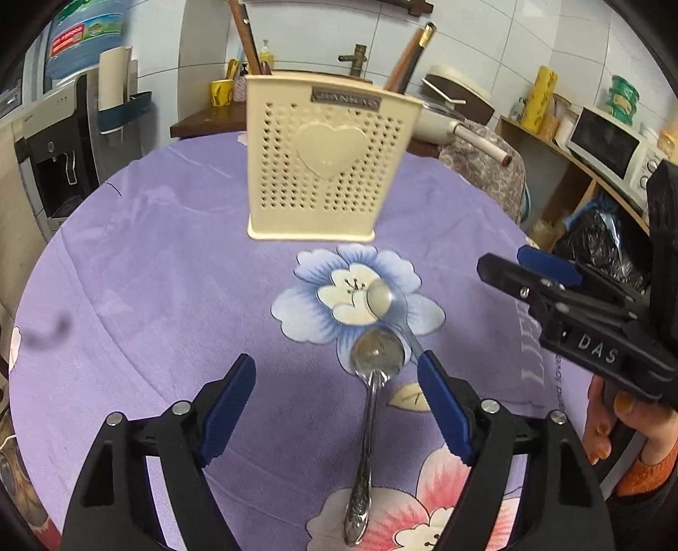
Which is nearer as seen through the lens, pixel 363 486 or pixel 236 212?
pixel 363 486

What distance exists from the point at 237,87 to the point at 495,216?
0.952m

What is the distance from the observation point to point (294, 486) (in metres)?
0.115

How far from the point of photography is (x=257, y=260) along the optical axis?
22.7 cm

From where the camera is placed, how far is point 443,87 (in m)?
0.675

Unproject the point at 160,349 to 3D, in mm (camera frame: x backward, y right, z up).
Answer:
(-151, -128, -46)

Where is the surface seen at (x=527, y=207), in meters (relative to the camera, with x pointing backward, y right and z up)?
(-0.893, 0.842, 0.347)

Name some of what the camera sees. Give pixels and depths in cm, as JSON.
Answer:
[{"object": "table", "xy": [148, 276], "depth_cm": 18.9}, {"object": "metal spoon", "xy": [371, 407], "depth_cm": 15.8}, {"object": "cream utensil holder", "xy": [324, 163], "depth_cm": 19.8}]

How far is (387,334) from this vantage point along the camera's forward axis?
199 millimetres

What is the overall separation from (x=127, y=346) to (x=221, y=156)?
34.3 centimetres

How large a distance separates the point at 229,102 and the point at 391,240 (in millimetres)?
917

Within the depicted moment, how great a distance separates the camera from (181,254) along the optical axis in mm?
213

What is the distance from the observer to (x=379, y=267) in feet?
0.814

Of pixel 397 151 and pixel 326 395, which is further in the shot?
pixel 397 151

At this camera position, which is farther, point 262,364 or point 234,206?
point 234,206

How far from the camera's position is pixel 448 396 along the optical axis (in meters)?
0.079

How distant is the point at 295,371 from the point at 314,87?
19.9 cm

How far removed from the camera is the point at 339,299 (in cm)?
21.4
